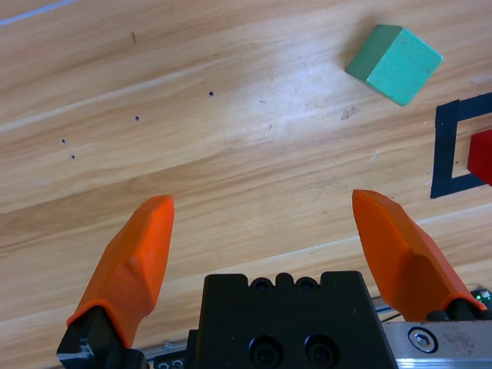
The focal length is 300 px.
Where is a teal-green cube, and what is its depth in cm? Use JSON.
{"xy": [393, 63], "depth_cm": 20.7}
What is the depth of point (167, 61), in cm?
23.6
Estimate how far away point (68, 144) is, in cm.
26.5
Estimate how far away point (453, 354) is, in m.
0.062
